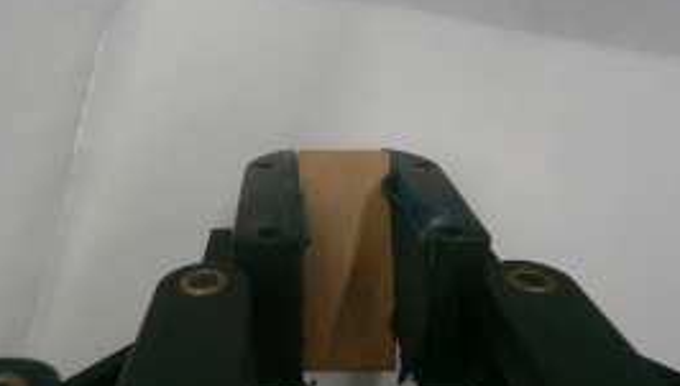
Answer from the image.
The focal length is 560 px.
closest to cam between pixel (x=630, y=233) and pixel (x=348, y=351)? Use a full sentence.
Between pixel (x=630, y=233) and pixel (x=348, y=351), the lens is nearest to pixel (x=348, y=351).
Let me know the depth of pixel (x=39, y=279). (Unit: metres) Use a full sentence.
From the viewpoint of this photo, pixel (x=39, y=279) is 0.113 meters away.
From the viewpoint of this shot, is pixel (x=354, y=193) under 0.05 meters away? Answer yes or no.
no
camera distance: pixel (x=190, y=338) less than pixel (x=586, y=272)? Answer yes or no.
yes
Tell me the distance from the viewpoint to pixel (x=573, y=210). (Unit: metres) Use a full sentence.
Seen from the camera, pixel (x=573, y=210) lies at a depth of 0.120 meters.
If you measured straight from pixel (x=190, y=338) to pixel (x=573, y=210) with a ruler, what would you get (metres)? Use a full sentence.
The estimated distance from pixel (x=573, y=210) to pixel (x=190, y=338) is 0.089 meters.
